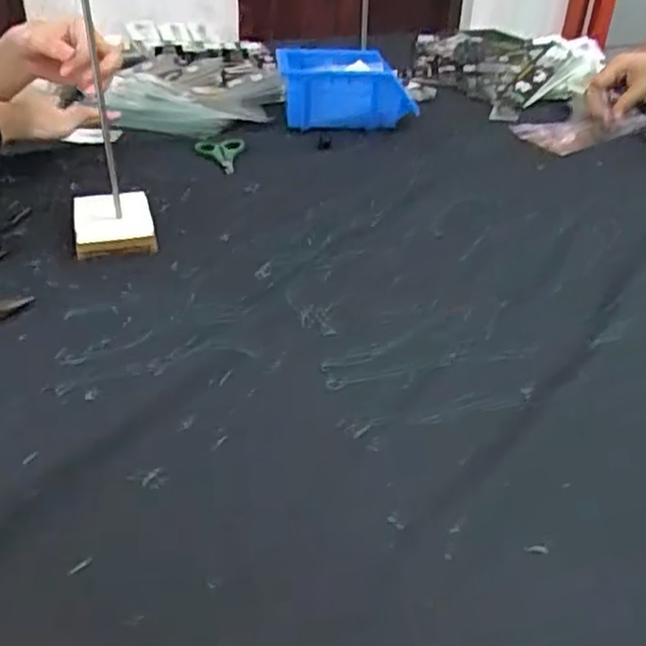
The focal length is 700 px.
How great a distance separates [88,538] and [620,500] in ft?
0.976

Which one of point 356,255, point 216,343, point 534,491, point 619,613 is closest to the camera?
point 619,613

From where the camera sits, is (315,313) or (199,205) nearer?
(315,313)

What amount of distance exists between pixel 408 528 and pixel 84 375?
0.795 feet

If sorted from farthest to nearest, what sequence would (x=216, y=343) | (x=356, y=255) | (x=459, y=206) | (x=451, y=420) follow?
(x=459, y=206) → (x=356, y=255) → (x=216, y=343) → (x=451, y=420)

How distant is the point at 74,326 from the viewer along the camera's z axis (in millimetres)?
518

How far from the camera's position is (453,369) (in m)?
0.493

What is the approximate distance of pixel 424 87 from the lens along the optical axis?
3.483 feet

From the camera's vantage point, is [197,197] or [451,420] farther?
[197,197]

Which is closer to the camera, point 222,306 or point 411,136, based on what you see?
point 222,306

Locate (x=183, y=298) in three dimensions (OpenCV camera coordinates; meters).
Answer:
(-0.112, -0.019, 0.559)

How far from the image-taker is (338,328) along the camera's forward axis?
53.7 cm

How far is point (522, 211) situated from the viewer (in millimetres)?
709

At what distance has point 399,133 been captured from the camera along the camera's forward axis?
2.925 feet

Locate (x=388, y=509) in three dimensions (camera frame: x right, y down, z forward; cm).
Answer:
(3.7, 10.5, 39.6)

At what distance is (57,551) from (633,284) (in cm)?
48.0

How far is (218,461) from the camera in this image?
423mm

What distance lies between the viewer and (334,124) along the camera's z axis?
0.897 meters

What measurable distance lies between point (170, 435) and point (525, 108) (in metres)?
0.807

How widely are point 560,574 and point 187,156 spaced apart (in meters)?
0.650

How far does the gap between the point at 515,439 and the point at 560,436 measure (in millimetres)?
29

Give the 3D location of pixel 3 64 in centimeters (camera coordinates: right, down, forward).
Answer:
(-31.7, -25.6, 68.1)

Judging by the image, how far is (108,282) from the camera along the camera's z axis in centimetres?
58.5
